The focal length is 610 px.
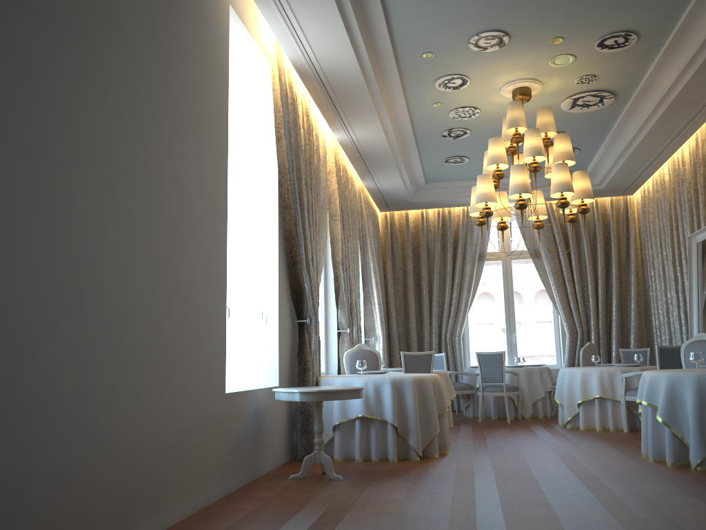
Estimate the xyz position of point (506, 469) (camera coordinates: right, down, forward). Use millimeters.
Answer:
(1378, 1836, 5492)

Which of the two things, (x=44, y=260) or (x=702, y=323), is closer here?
(x=44, y=260)

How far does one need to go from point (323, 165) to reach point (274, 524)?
17.2 feet

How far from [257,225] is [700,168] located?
6.45 meters

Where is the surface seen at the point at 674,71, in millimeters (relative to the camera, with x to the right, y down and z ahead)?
(3699, -2224, 7031)

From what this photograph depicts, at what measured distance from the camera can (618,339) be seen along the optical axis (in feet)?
37.5

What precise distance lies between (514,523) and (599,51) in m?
5.29

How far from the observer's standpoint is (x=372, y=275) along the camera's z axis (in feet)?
36.1

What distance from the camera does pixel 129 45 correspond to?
142 inches

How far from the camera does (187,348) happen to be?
13.6ft

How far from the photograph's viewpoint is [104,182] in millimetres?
3276

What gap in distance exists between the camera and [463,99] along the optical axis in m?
7.95

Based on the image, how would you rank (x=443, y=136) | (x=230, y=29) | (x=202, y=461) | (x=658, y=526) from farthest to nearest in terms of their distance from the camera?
(x=443, y=136) → (x=230, y=29) → (x=202, y=461) → (x=658, y=526)

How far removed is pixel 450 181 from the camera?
11546 mm

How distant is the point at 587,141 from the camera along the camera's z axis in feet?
31.4

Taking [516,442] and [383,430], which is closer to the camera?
[383,430]

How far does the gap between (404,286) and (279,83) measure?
6.84 m

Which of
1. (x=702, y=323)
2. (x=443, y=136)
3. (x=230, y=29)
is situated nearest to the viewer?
(x=230, y=29)

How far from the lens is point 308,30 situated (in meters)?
5.72

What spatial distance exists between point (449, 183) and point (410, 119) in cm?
319

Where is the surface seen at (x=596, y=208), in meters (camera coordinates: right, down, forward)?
(4.78, -1.11, 11.98)

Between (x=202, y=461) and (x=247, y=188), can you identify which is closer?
(x=202, y=461)

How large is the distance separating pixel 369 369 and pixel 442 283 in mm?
4795
